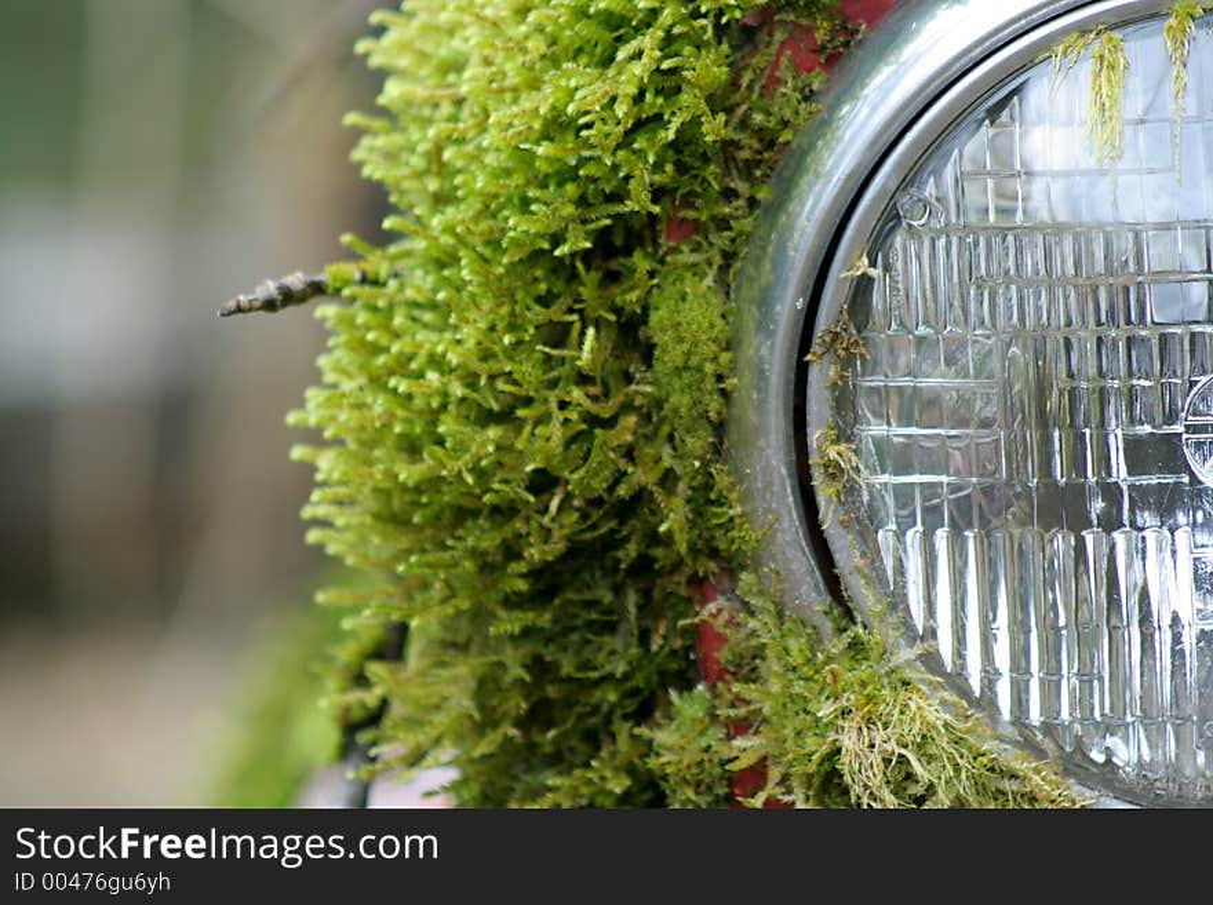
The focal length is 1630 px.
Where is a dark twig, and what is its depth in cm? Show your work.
Location: (279, 294)
Opposite edges: (219, 311), (327, 280)
Span in the image = √((327 − 219)² + (311 − 280)²) = 112 px
Real span ≈ 2.5 cm
Depth = focal length × real span / span in the image = 1630 × 2.5 / 112 = 36.4 cm
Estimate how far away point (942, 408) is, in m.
0.323
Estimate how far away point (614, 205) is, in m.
0.335
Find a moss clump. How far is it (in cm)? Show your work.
Location: (860, 726)
Opposite edges: (725, 660), (1084, 803)
Span in the image = √((1084 − 725)² + (803 − 660)²) = 386 px
Real span ≈ 7.7 cm
Depth = focal length × real span / span in the image = 1630 × 7.7 / 386 = 32.5 cm
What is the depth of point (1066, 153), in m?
0.318
